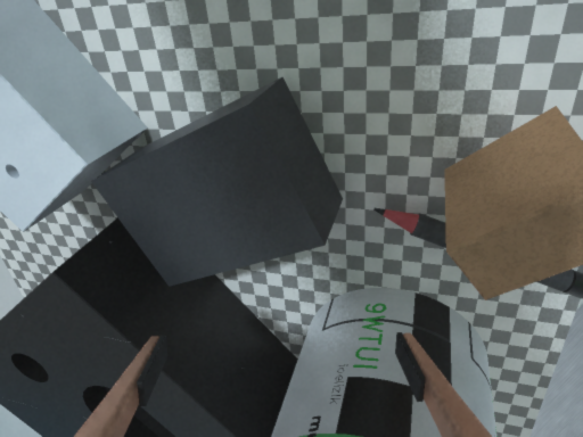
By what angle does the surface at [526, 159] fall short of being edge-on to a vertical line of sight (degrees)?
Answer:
0°
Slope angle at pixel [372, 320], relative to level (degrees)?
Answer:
90°
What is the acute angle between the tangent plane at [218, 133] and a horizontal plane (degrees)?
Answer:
0°
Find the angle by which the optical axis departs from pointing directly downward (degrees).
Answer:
36°
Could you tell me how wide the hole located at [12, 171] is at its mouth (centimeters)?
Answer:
0.7 cm
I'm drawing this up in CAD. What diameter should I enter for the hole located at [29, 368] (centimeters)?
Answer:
2.2 cm
